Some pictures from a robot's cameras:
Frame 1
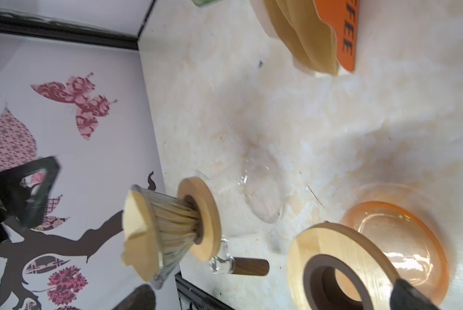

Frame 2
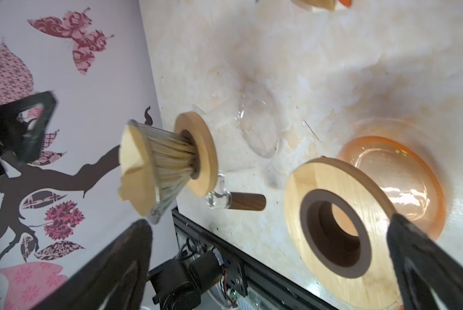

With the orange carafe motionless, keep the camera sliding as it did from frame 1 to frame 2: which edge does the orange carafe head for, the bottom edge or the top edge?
the top edge
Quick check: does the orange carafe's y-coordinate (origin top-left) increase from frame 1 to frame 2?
no
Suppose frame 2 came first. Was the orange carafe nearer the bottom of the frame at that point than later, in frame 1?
no
